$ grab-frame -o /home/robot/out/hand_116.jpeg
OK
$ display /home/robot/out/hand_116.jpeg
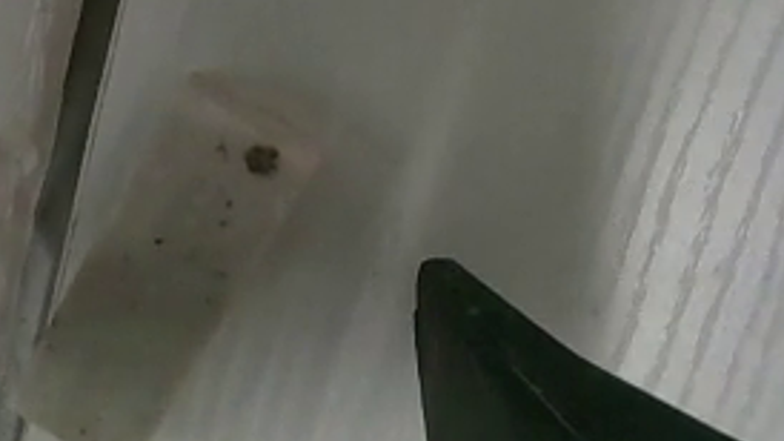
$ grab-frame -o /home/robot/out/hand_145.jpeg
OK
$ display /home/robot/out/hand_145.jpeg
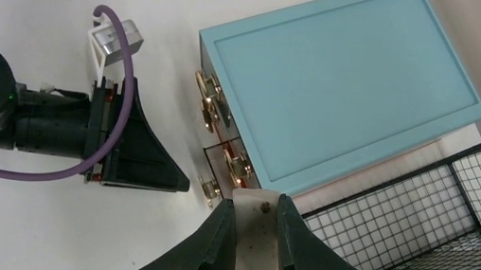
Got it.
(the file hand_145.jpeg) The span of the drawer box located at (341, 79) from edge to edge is 6.3 in.
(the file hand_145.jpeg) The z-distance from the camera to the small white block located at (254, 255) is 5.0 in.
